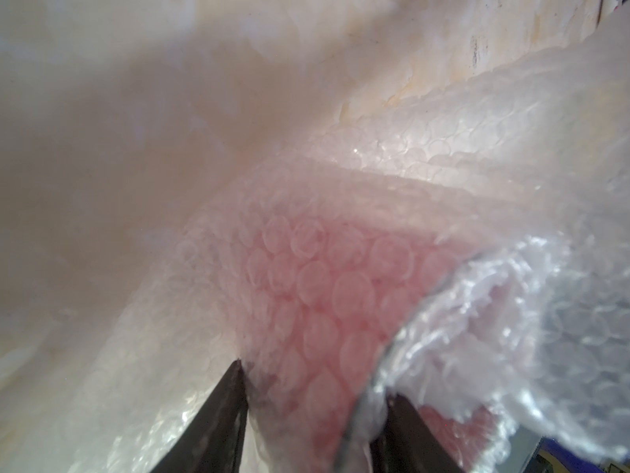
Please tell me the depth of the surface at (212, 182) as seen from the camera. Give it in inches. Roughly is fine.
4 inches
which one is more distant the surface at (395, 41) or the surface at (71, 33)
the surface at (395, 41)
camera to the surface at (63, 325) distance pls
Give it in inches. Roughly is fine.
4 inches
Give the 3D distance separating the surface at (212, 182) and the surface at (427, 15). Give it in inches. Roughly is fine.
6 inches
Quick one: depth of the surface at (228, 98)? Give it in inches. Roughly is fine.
4 inches
